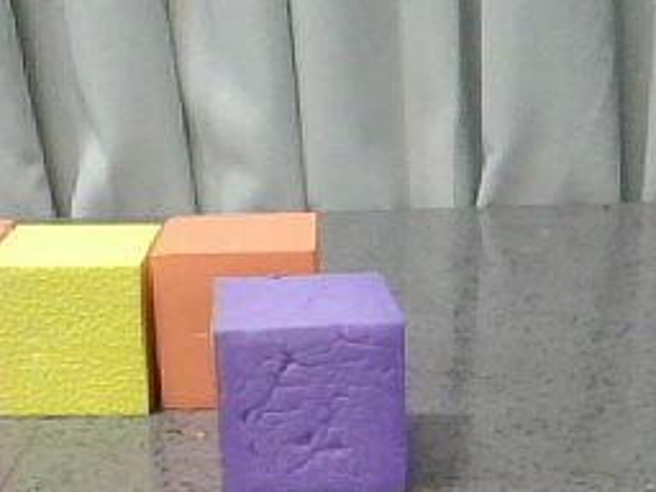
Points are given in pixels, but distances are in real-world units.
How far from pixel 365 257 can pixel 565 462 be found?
274 mm

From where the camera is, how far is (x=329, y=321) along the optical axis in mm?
380

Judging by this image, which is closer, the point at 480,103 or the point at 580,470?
the point at 580,470

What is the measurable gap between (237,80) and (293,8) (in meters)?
0.053

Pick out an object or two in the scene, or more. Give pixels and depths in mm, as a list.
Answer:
- purple cube [311, 388]: 380 mm

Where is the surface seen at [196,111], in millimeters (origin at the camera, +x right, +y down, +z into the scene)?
(-82, -83, 784)

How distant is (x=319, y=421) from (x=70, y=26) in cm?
44.5

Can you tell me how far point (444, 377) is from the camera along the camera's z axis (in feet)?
1.633

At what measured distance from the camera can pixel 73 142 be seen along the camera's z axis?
2.586 ft

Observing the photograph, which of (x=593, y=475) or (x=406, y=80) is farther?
(x=406, y=80)

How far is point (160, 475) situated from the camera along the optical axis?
0.413 m

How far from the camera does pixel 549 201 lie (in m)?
0.781

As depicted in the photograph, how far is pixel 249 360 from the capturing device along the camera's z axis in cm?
37.6

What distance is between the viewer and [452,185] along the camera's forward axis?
779 mm

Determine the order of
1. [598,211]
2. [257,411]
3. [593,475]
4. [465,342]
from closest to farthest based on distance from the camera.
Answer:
[257,411], [593,475], [465,342], [598,211]

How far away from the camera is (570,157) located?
2.542 feet

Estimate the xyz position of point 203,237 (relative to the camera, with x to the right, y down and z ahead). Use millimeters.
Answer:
(-47, -3, 478)

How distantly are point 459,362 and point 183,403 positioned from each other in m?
0.119
